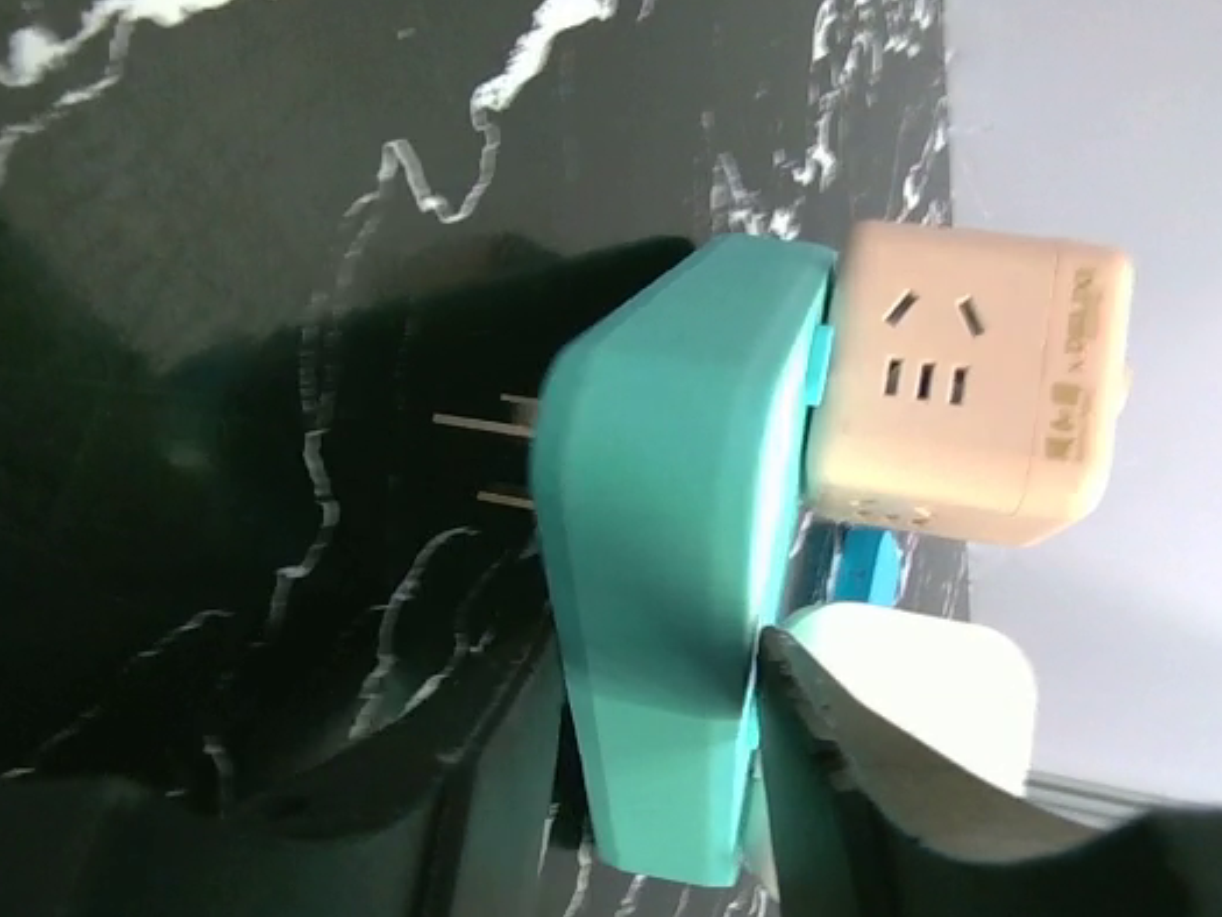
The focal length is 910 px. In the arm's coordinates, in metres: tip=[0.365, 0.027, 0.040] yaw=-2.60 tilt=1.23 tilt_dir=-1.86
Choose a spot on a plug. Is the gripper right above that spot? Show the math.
Plug: at (964, 424)
Spot straight below the gripper: (490, 630)
Offset right in the image ≈ 0.049 m
Offset up in the image ≈ 0.037 m
Image right, in the arm's axes = (cos(yaw), sin(yaw)) = (cos(-2.60), sin(-2.60)) = (-0.857, -0.516)
Image up, in the arm's axes = (-sin(yaw), cos(yaw)) = (0.516, -0.857)
Move = offset right * image right + offset up * image up = 0.049 * (-0.857, -0.516) + 0.037 * (0.516, -0.857) = (-0.023, -0.057) m
Goal = tip + move = (0.365, 0.027) + (-0.023, -0.057) = (0.342, -0.030) m
Distance to move = sqrt((-0.023)^2 + (-0.057)^2) = 0.061 m
Lined up (within 0.02 m)? 0.061 >= 0.02, so no
